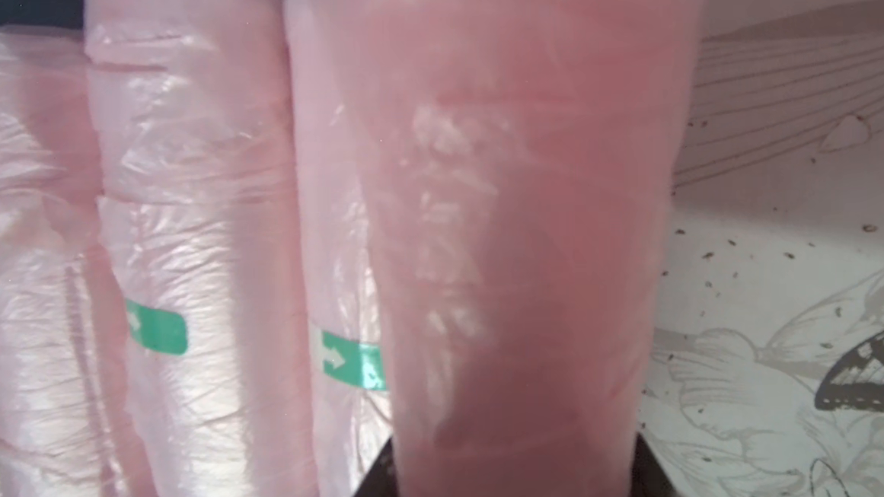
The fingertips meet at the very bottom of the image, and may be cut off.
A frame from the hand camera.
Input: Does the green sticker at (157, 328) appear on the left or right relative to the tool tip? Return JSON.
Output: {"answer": "left"}
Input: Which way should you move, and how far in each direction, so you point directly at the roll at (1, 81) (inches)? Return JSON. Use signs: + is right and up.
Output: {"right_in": -4.6, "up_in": 2.1}
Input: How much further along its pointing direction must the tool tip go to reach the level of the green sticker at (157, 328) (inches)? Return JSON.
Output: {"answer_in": 1.1}
